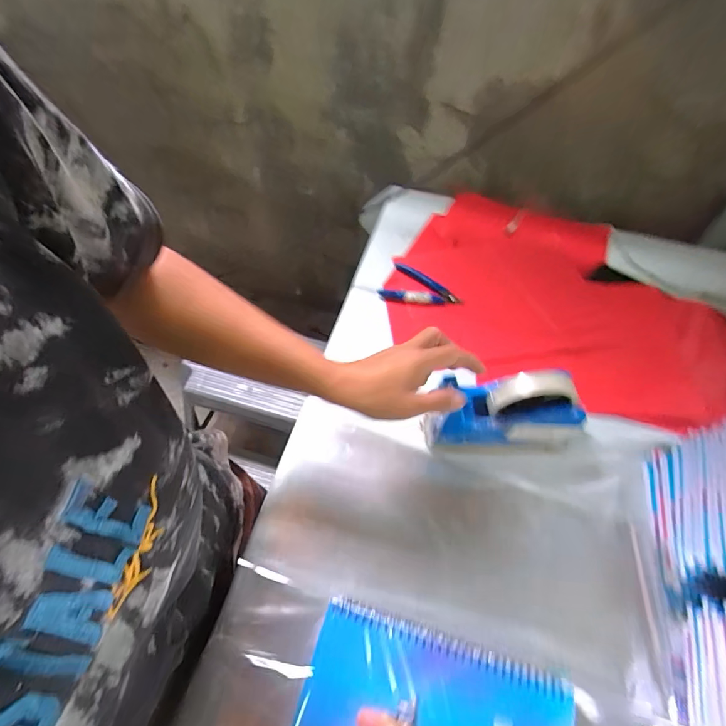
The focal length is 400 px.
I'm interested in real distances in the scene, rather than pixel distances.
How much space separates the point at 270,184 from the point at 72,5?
45.8 cm

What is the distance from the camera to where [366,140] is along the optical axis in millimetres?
808

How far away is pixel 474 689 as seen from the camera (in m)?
0.302

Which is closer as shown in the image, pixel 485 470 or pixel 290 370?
pixel 290 370

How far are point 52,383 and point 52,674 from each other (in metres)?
0.111

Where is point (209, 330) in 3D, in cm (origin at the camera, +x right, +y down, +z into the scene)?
(-12.6, -2.7, 32.8)

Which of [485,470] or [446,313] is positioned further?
[446,313]

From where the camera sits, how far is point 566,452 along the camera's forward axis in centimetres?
46.1

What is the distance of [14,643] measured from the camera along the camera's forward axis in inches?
5.33

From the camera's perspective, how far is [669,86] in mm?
582

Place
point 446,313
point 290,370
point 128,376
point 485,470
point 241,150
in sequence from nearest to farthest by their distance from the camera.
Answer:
point 128,376 → point 290,370 → point 485,470 → point 446,313 → point 241,150

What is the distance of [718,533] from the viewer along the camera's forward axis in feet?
1.230

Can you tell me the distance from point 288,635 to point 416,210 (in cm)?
63.3

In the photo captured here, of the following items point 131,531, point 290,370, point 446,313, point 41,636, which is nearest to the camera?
point 41,636

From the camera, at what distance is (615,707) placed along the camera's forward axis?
1.129 feet

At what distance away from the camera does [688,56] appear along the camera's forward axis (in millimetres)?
538

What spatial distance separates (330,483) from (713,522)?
0.378 metres

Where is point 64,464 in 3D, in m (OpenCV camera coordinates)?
(-0.117, 0.040, 0.157)

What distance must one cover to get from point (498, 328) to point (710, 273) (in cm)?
36.8

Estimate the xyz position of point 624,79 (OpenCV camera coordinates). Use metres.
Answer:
(0.365, -0.396, 0.557)

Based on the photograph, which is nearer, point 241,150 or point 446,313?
point 446,313

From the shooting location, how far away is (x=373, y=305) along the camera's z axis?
1.950ft

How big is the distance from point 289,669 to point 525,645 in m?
0.215
